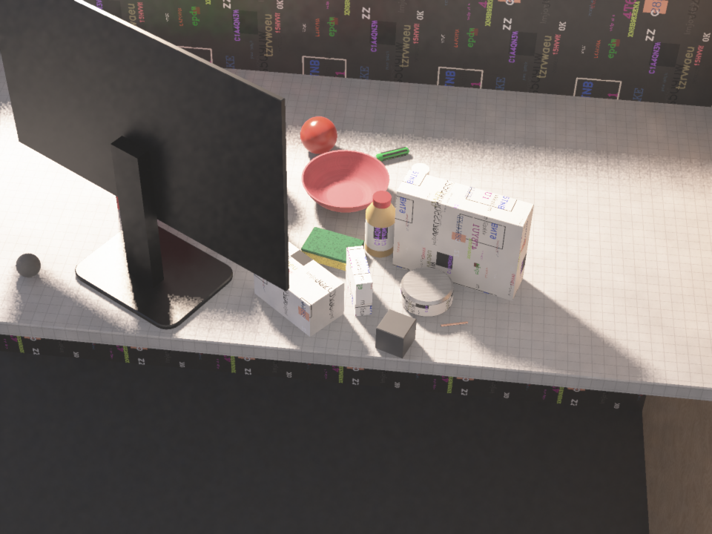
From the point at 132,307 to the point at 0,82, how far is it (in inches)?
26.79

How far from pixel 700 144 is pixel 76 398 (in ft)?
5.145

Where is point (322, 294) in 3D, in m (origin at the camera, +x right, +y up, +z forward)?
(-0.051, -0.042, 2.053)

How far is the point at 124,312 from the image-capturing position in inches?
83.24

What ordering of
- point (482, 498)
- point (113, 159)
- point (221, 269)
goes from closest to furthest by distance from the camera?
point (113, 159)
point (221, 269)
point (482, 498)

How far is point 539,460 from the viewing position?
3.047 metres

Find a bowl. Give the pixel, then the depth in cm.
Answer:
(344,179), 234.8 cm

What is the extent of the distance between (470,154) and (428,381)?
0.890 m

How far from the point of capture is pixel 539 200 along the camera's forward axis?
2.325 meters

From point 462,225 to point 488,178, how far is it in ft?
1.008

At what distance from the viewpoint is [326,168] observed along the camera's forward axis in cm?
234.3

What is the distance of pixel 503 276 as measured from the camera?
6.951 feet

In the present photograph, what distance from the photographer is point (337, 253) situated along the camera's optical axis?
7.172 ft

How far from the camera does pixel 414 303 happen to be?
210.1cm

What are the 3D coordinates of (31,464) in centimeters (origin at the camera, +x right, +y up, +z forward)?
(-73.4, -44.7, 301.1)

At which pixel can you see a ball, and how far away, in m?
[28, 265], 2.139 m

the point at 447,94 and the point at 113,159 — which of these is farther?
the point at 447,94

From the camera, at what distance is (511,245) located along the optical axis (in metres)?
2.069

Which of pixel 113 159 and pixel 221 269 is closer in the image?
pixel 113 159
